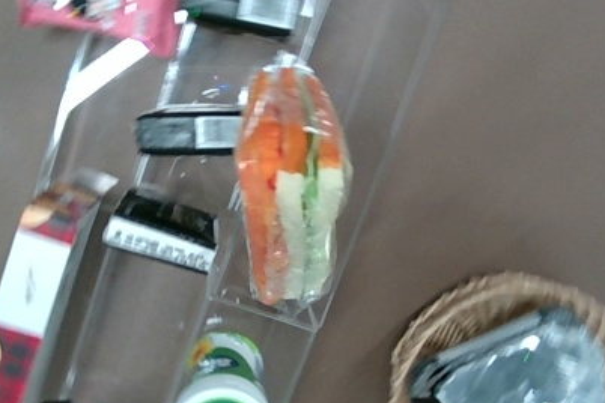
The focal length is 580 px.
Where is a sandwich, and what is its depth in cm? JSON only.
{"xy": [291, 182], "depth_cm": 27.5}
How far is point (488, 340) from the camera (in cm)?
49.4
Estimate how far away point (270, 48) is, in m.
0.499
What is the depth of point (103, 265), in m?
0.521
